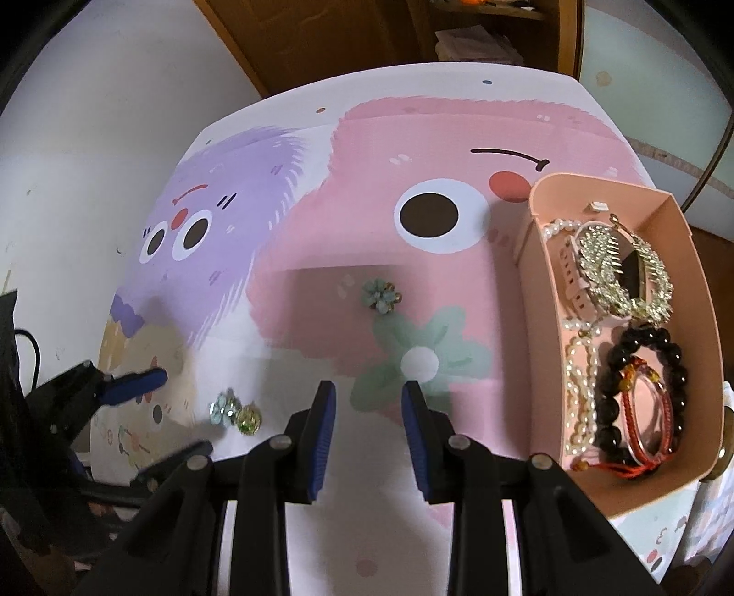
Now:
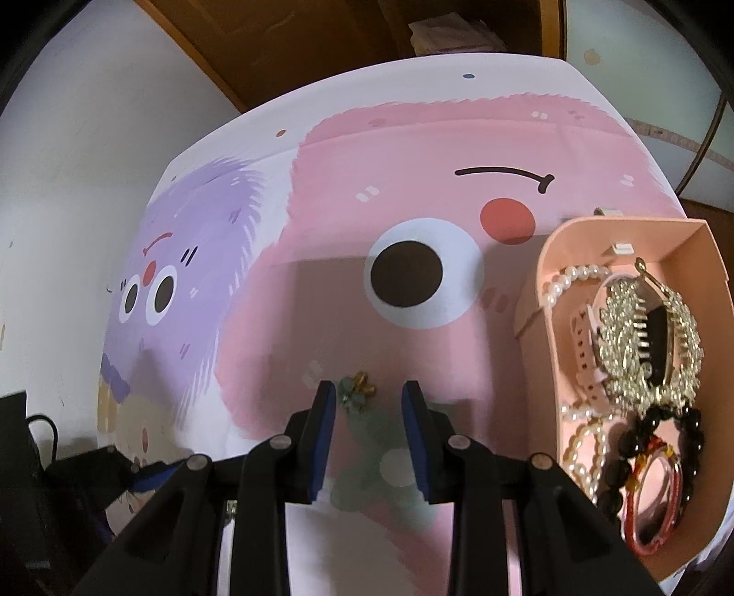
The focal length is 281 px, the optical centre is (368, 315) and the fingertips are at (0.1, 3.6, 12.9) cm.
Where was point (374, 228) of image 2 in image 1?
[404, 182]
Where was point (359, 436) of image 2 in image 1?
[383, 337]
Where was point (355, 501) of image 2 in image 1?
[373, 400]
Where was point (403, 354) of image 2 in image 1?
[424, 272]
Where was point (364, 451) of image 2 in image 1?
[387, 350]
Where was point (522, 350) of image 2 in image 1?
[521, 274]
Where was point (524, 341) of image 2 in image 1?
[521, 264]
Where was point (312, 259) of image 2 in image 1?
[350, 202]
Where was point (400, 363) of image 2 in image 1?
[422, 279]
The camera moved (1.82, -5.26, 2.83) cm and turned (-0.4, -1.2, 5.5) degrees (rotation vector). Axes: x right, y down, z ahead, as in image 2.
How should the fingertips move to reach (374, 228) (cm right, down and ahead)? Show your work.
Same point in image 1: (404, 182)
Lens distortion: too large to triangulate
Depth ≈ 17.2 cm
Right of the camera ≈ 0.4 cm
Down from the camera ≈ -5.5 cm
Offset = (right, down, depth) - fingertips = (0.4, -5.5, 17.2) - (0.1, 3.6, 12.9) = (0.3, -9.1, 4.3) cm
Would the fingertips close on that exact spot? no
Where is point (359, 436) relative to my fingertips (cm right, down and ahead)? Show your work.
Same point in image 1: (383, 337)
Lens distortion: too large to triangulate
Depth ≈ 13.7 cm
Right of the camera ≈ -0.4 cm
Down from the camera ≈ 6.3 cm
Offset = (right, down, depth) - fingertips = (-0.4, 6.3, 13.7) - (0.1, 3.6, 12.9) = (-0.5, 2.7, 0.8) cm
Would the fingertips close on that exact spot? no
